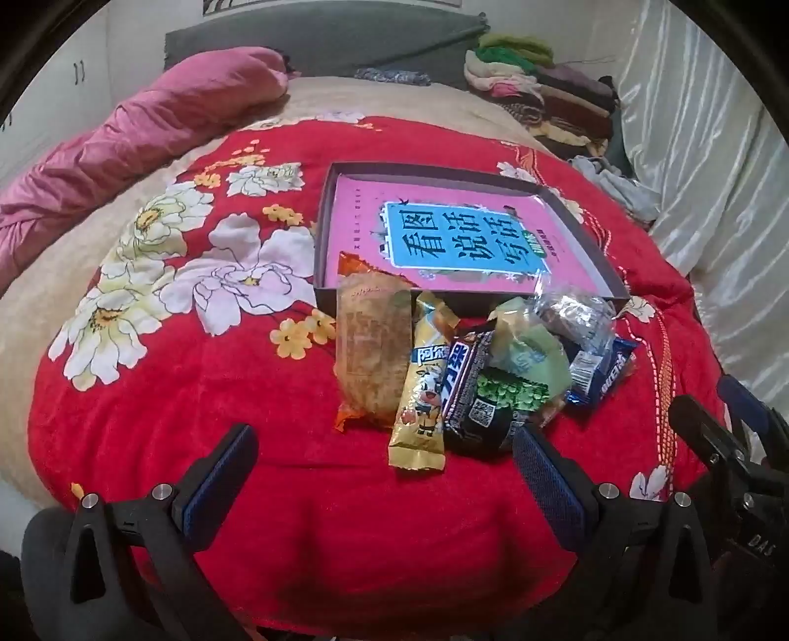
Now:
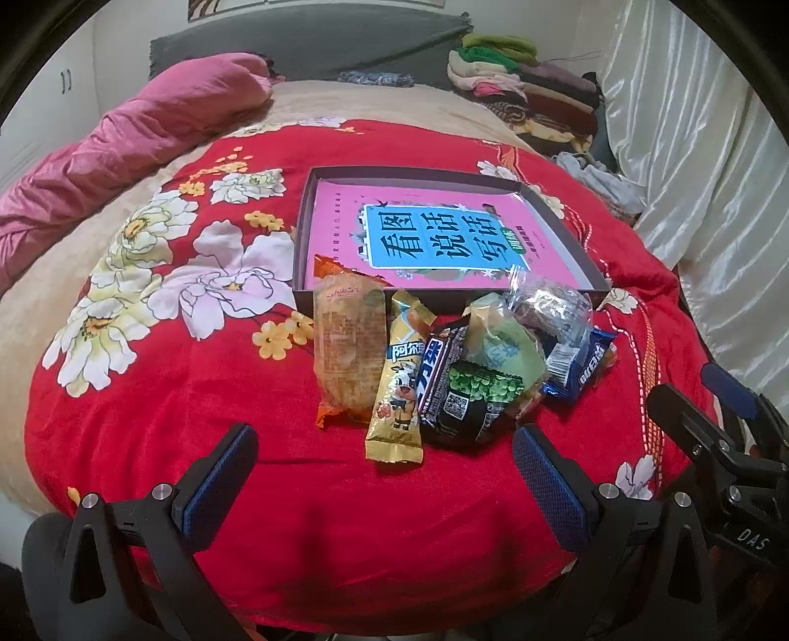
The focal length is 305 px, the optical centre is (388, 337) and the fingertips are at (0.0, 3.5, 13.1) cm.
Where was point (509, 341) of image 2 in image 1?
[536, 348]
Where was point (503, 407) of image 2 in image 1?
[528, 415]
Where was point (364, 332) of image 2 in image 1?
[390, 334]
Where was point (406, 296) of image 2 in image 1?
[431, 298]
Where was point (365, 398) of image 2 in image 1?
[388, 402]
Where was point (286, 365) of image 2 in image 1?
[305, 365]
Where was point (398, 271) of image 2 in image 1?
[421, 271]
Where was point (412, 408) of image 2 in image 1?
[437, 414]
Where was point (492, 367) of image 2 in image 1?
[518, 373]
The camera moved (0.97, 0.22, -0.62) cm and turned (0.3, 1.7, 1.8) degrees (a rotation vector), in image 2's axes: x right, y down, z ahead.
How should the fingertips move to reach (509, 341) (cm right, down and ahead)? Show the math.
Same point in image 1: (536, 348)
Lens distortion: too large to triangulate
Estimated depth ~ 17.9 cm
Right of the camera ~ 7.5 cm
Down from the camera ~ 0.2 cm
From the fingertips = (right, down, depth) - fingertips = (7.5, 0.2, 17.9) - (0.0, 3.5, 13.1) = (7.5, -3.3, 4.8) cm
Between the fingers? no
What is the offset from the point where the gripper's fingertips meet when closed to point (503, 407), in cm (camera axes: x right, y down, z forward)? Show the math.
Same point in image 1: (528, 415)
Lens distortion: too large to triangulate
Estimated depth ~ 16.5 cm
Right of the camera ~ 6.6 cm
Down from the camera ~ 4.0 cm
From the fingertips = (right, down, depth) - fingertips = (6.6, 4.0, 16.5) - (0.0, 3.5, 13.1) = (6.6, 0.5, 3.4) cm
Between the fingers? no
